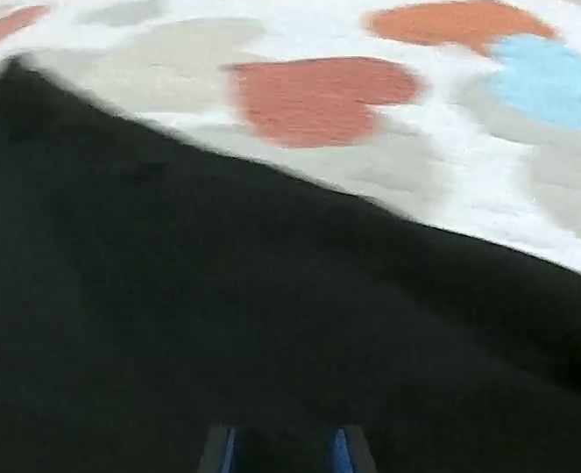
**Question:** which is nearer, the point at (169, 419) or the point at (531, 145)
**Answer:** The point at (169, 419).

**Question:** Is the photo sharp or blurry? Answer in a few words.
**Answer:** Somewhat blurry

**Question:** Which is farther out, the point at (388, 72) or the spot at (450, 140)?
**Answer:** The point at (388, 72).

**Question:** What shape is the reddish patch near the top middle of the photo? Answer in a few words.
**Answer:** Like a heart on its side

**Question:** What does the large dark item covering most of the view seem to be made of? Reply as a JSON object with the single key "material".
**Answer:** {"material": "fabric"}

